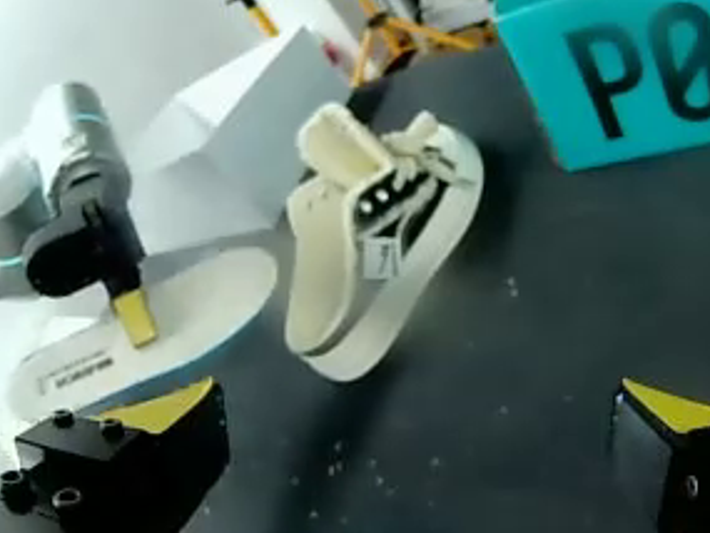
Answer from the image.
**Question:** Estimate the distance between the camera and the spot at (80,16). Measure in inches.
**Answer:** 62.8 inches from the camera.

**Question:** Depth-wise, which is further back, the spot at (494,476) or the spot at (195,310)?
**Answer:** The spot at (195,310) is more distant.

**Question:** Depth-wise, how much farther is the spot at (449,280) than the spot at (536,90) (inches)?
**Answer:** The spot at (449,280) sits 2.3 inches further back.

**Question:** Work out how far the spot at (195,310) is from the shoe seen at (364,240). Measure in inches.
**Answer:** Approximately 5.6 inches.

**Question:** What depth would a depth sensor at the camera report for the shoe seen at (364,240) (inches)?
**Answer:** Looks like 15.9 inches.

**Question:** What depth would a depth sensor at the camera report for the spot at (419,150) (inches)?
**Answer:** It's 17.2 inches away.

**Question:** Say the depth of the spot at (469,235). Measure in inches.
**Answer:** Roughly 17.5 inches.

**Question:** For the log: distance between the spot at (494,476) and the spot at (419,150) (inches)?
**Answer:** 10.7 inches

